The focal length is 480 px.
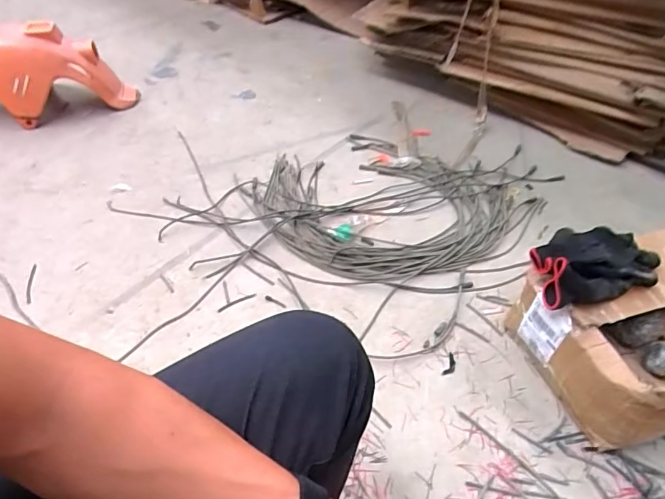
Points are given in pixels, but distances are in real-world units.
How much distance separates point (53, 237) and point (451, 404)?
0.790m

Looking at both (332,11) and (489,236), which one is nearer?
(489,236)

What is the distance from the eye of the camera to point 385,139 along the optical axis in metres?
1.168

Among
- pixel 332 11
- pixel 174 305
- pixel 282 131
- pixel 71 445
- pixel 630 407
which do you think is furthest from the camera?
pixel 332 11

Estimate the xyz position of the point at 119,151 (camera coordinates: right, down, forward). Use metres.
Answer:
(-0.496, -0.229, 1.112)

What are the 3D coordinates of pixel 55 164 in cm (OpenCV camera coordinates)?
(-63.0, -19.4, 108.2)

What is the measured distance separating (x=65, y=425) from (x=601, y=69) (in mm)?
1218

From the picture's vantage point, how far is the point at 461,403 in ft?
2.356

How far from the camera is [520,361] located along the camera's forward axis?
0.777m

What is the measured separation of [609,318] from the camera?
69.3 cm

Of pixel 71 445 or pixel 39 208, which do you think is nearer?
pixel 71 445

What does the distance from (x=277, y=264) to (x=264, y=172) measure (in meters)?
0.292

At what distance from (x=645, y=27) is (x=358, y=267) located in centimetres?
77.4

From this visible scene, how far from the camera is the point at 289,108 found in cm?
127.1

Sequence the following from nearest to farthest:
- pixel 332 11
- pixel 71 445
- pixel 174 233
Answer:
pixel 71 445, pixel 174 233, pixel 332 11

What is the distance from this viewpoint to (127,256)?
0.897 metres

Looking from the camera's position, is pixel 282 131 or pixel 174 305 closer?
pixel 174 305

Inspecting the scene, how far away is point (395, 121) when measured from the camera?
49.13 inches

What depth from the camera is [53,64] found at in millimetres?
1123

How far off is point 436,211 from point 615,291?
0.388m

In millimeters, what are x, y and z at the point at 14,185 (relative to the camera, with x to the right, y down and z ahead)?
(-673, -134, 999)

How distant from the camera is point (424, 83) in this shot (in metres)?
1.344

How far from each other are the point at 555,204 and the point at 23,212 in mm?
1103
